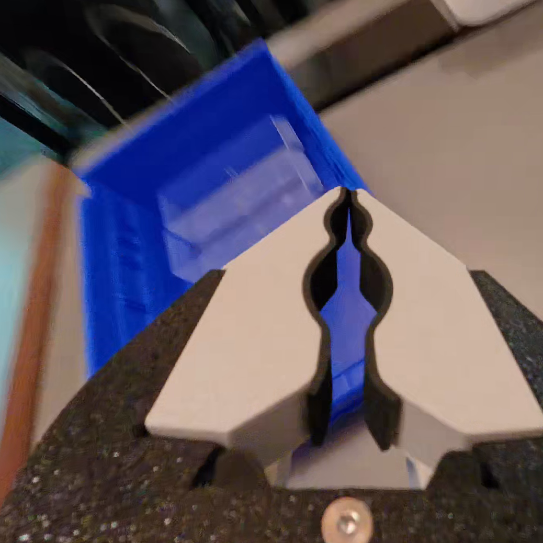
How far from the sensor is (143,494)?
63mm

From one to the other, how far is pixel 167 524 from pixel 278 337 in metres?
0.03

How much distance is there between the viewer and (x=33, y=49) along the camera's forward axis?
1.22 m

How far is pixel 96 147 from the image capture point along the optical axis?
654 millimetres

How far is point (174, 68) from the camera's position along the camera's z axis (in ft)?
4.42

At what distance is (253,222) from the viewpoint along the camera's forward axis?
0.42 m

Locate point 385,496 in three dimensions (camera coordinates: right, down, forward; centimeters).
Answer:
(1.5, 2.8, 5.4)

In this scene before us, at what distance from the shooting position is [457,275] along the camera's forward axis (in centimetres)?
9.0

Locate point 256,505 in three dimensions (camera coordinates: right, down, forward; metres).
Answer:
(-0.001, 0.028, 0.056)

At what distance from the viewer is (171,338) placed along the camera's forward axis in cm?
8.6

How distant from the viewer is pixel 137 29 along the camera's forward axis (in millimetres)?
1232

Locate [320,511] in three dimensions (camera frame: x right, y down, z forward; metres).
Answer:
(0.007, 0.029, 0.054)

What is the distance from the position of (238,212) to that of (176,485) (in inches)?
14.69

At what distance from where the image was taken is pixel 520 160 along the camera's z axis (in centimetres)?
30.0
